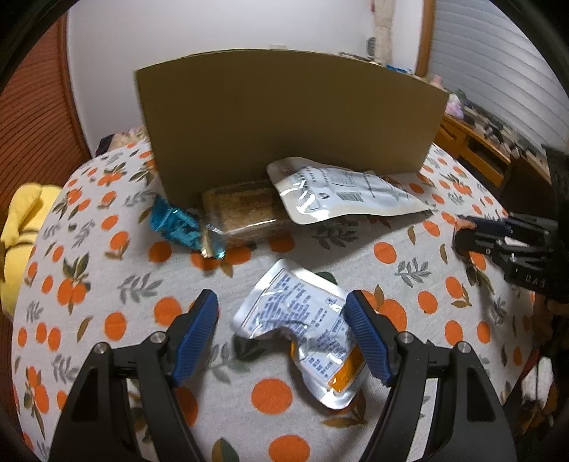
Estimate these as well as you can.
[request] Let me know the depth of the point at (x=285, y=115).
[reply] ~14.0 centimeters.
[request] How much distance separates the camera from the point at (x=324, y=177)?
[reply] ~14.4 centimeters.
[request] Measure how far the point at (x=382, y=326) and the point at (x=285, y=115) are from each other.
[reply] ~14.4 centimeters.
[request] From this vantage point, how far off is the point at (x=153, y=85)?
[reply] ~9.1 centimeters.
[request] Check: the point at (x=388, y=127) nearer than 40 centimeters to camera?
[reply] Yep.
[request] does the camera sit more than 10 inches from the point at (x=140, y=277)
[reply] Nope.
